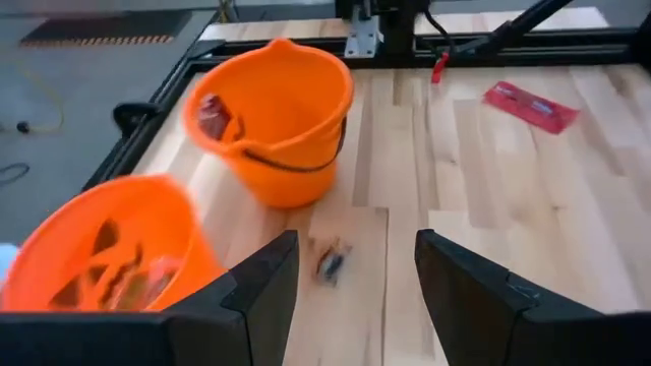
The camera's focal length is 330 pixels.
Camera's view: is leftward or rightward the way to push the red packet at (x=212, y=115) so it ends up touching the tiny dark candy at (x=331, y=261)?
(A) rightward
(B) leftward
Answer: A
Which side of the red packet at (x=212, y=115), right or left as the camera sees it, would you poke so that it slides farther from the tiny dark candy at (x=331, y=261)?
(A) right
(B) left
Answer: A
